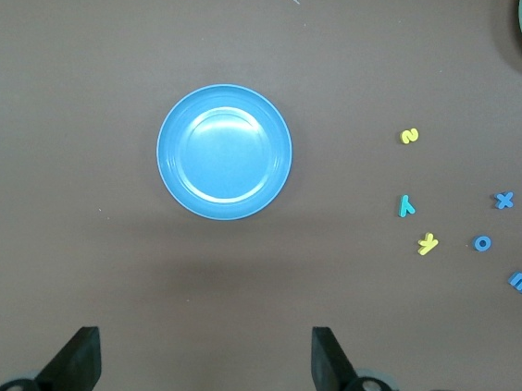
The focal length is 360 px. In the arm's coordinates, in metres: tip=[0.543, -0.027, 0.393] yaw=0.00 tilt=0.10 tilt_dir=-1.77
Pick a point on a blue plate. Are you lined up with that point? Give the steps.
Blue plate: at (223, 144)
Spot straight below the gripper: (227, 192)
Gap right in the image ≈ -0.006 m
Gap up in the image ≈ 0.072 m
Image right, in the arm's axes = (cos(yaw), sin(yaw)) = (cos(0.00), sin(0.00)) = (1.000, 0.000)
Image up, in the arm's axes = (-sin(yaw), cos(yaw)) = (0.000, 1.000)
Move = gap right * image right + gap up * image up = -0.006 * (1.000, 0.000) + 0.072 * (0.000, 1.000) = (-0.006, 0.072) m
Goal = tip + move = (0.543, -0.027) + (-0.006, 0.072) = (0.537, 0.045) m
Length of the move = sqrt((-0.006)^2 + 0.072^2) = 0.072 m
Lined up (within 0.02 m)? 0.072 >= 0.02, so no
